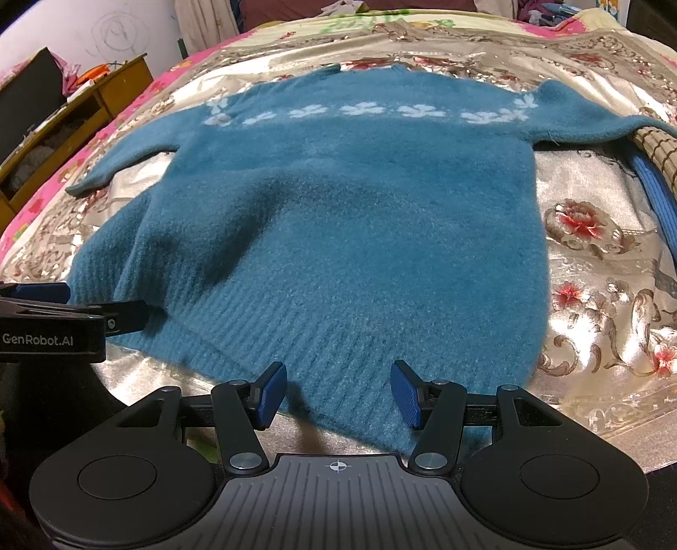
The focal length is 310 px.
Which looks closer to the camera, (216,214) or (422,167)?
(216,214)

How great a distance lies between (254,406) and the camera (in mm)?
86

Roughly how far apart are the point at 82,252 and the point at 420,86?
462 mm

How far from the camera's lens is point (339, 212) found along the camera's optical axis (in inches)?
8.83

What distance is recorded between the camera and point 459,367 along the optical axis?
0.158 m

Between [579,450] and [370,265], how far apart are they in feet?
0.544

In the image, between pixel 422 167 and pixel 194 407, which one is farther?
pixel 422 167

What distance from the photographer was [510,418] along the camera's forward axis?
0.067 meters

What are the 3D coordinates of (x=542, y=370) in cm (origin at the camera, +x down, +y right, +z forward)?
(4.4, 11.7, 15.3)

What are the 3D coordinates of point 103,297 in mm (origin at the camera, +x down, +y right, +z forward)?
(3, -211, 226)

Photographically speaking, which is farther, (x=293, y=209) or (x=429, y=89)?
(x=429, y=89)

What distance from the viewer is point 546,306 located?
0.164 meters

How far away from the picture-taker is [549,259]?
0.190m

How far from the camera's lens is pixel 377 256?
204 mm

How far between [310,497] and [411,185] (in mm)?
240

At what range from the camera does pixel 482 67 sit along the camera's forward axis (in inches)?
16.38

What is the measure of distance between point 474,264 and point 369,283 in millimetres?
70

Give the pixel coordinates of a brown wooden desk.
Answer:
(85, 114)
